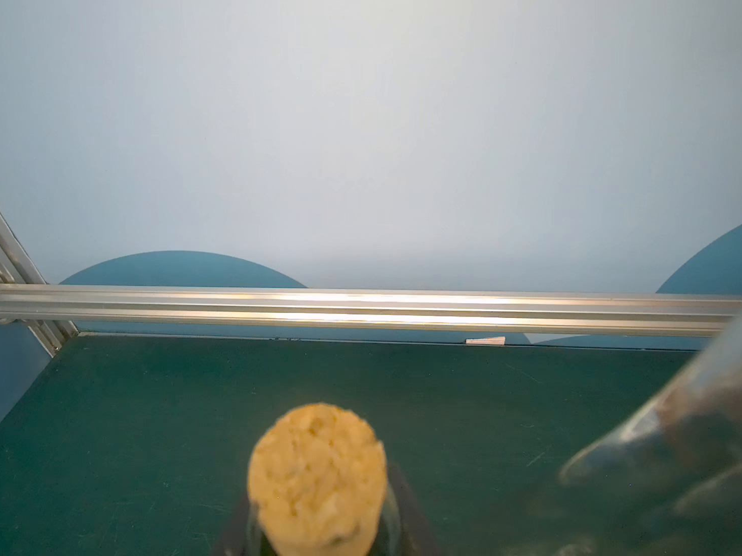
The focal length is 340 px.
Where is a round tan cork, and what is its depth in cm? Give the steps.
Location: (316, 469)
Endpoints: (247, 479), (386, 479)
Apparent size = 386 - 247 = 139 px
Physical size ≈ 3.0 cm
Distance = focal length * physical size / apparent size = 340 * 3.0 / 139 = 7.3 cm
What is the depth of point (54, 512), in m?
0.30
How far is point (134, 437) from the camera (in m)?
0.35
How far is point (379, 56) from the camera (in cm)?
27.2
